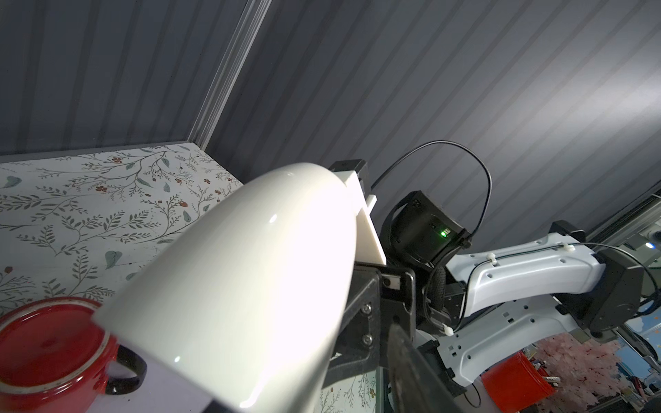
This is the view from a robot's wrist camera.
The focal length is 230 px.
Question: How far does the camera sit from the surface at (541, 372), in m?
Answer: Approx. 0.668 m.

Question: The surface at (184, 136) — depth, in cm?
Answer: Approx. 68.2 cm.

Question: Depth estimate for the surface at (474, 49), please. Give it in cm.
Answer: Approx. 52.4 cm.

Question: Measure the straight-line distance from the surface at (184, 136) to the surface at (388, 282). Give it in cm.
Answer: Approx. 73.3 cm.

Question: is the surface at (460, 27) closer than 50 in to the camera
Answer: Yes.

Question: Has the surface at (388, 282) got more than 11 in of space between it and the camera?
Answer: No.

